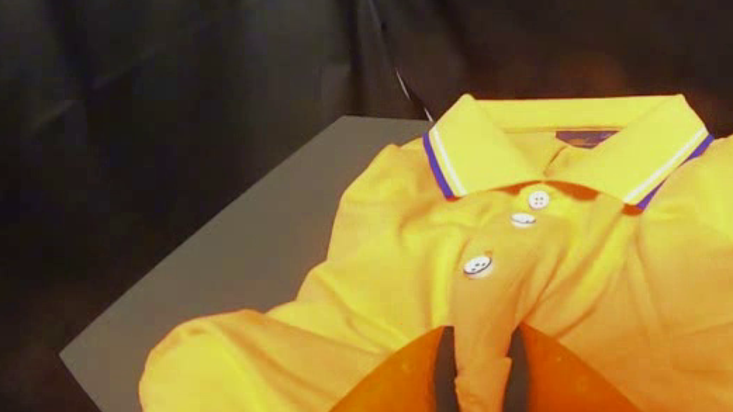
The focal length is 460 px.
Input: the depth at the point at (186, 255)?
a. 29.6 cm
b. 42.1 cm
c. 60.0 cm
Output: a. 29.6 cm
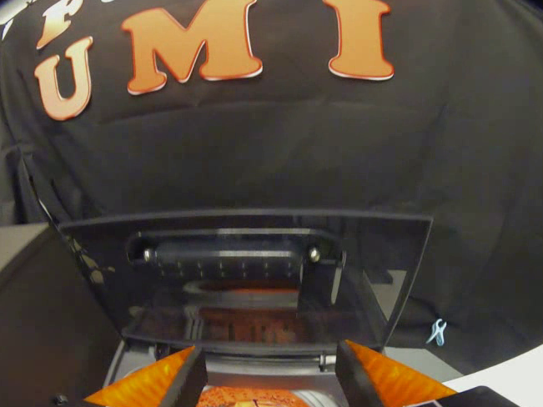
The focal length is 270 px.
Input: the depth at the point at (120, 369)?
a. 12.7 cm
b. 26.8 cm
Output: b. 26.8 cm
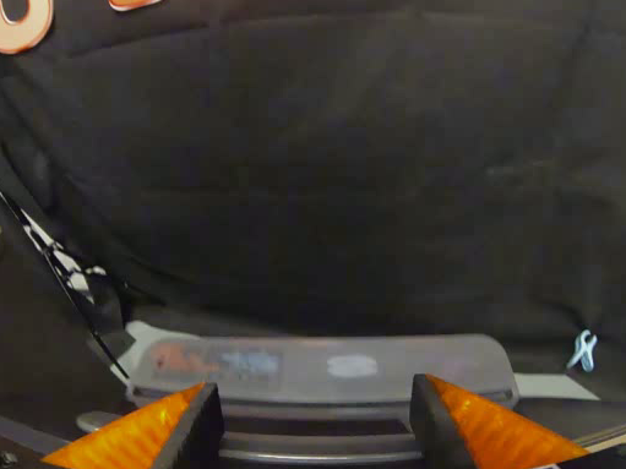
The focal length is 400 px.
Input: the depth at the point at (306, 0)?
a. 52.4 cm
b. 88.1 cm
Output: a. 52.4 cm
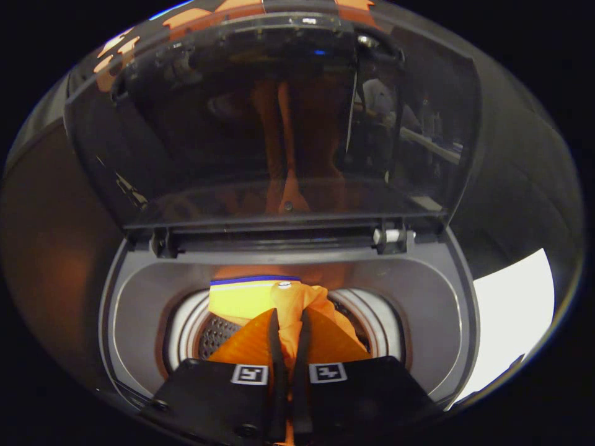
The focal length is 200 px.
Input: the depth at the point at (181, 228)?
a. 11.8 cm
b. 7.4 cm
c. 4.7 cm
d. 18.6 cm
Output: d. 18.6 cm
